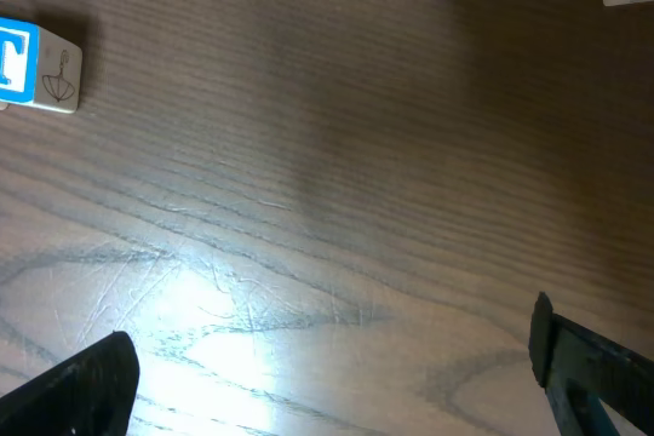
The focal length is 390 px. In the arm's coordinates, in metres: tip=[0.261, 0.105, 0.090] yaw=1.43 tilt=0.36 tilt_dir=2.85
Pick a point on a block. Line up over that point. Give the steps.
Block: at (16, 64)
Where the gripper would land: (314, 271)
Gap right in the picture ~ -0.115 m
Gap up in the picture ~ 0.088 m
Picture right, in the arm's axes = (cos(yaw), sin(yaw)) = (cos(1.43), sin(1.43)) = (0.140, 0.990)
Picture up, in the arm's axes = (-sin(yaw), cos(yaw)) = (-0.990, 0.140)
Move = gap right * picture right + gap up * picture up = -0.115 * (0.140, 0.990) + 0.088 * (-0.990, 0.140) = (-0.103, -0.102) m
Target = tip + move = (0.261, 0.105) + (-0.103, -0.102) = (0.158, 0.003) m
Distance to move = sqrt((-0.103)**2 + (-0.102)**2) = 0.145 m
Already lined up (within 0.02 m)? 0.145 >= 0.02, so no
